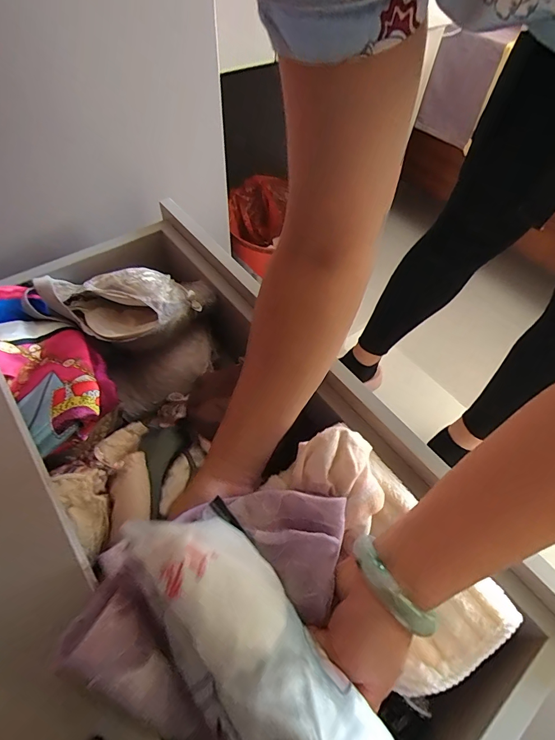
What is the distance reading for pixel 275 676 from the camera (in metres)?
0.21

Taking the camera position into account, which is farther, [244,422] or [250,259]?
[250,259]

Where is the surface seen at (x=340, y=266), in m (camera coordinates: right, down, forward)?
(0.054, -0.089, 0.326)

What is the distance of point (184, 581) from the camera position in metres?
0.22

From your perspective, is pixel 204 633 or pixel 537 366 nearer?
pixel 204 633

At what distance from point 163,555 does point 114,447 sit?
0.613 feet

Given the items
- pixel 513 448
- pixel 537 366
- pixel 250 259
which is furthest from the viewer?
pixel 250 259

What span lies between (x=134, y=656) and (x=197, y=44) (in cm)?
67.7

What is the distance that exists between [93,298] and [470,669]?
1.811ft

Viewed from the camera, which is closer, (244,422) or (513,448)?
(513,448)

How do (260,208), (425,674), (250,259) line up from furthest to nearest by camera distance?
1. (260,208)
2. (250,259)
3. (425,674)

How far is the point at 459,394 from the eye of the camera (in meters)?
1.12

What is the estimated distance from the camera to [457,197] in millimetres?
609

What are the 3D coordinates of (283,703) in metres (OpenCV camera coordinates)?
(0.003, 0.174, 0.199)

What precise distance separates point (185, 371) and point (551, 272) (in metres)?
1.09

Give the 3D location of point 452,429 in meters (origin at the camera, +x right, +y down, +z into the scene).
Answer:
(0.358, 0.122, 0.780)

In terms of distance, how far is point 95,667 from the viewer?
0.677 feet

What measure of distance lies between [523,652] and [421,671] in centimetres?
8.6

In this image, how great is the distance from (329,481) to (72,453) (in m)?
0.27

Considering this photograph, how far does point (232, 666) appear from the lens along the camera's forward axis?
20.5 centimetres

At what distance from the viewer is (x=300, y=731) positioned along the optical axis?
19.3 centimetres

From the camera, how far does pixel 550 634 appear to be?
30.0cm

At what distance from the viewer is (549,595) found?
1.032 feet
